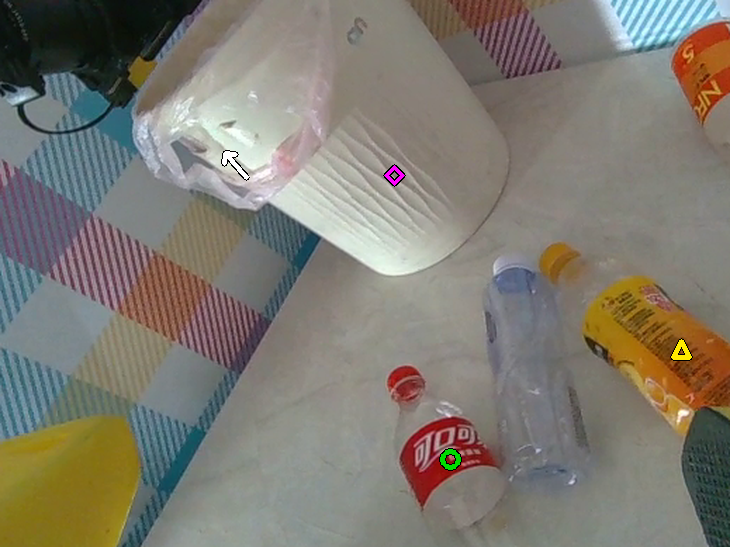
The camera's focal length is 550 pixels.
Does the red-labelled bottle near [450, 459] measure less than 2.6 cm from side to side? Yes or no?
no
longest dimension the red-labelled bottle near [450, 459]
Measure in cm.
around 13.3 cm
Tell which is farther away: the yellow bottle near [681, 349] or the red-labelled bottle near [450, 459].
the red-labelled bottle
